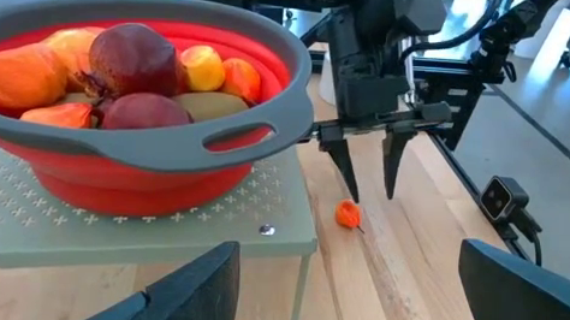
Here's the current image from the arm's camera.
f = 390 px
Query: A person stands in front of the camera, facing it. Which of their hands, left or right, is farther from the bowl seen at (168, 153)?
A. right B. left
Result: B. left
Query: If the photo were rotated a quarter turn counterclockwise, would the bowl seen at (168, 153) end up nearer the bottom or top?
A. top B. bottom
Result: B. bottom
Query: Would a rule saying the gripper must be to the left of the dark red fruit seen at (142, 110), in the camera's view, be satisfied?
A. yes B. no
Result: B. no
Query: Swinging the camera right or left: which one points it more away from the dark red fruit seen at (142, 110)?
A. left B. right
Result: B. right
